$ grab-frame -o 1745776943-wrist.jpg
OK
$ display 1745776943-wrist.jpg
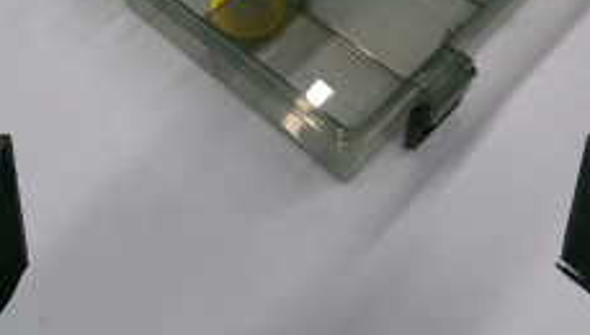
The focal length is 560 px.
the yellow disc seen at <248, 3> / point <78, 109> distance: 81 millimetres
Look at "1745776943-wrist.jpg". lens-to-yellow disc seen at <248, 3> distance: 196 millimetres
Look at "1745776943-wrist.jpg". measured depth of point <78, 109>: 217 millimetres
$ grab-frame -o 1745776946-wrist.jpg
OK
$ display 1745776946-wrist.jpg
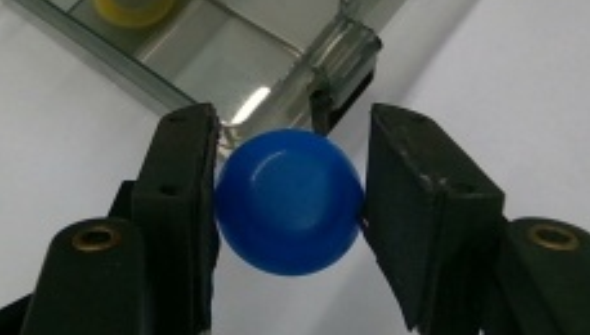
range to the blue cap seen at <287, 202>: 98 millimetres
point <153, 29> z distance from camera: 195 millimetres
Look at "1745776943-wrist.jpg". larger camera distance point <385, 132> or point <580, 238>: Point <385, 132>
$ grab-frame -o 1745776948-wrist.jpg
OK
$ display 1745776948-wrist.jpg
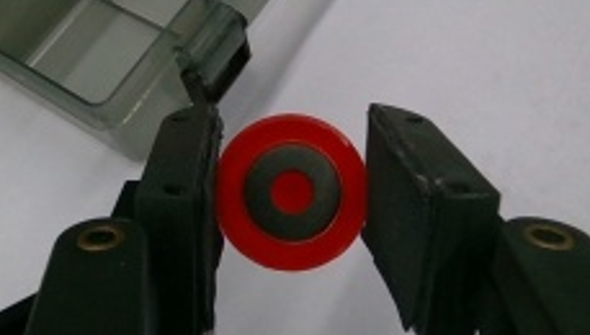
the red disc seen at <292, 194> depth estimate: 94 millimetres
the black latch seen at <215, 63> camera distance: 165 millimetres
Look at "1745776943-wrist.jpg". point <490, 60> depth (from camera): 218 millimetres
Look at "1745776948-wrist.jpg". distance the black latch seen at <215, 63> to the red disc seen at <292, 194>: 83 millimetres
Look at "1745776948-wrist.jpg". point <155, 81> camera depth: 153 millimetres
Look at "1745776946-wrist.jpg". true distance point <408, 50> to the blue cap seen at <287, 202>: 113 millimetres
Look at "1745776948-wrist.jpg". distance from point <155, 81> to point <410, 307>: 99 millimetres
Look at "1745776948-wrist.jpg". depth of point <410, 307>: 84 millimetres
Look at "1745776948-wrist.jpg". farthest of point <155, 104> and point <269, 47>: Point <269, 47>
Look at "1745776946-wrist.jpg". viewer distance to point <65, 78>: 195 millimetres
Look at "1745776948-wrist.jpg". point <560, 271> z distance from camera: 68 millimetres
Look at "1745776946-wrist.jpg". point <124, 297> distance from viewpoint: 61 millimetres
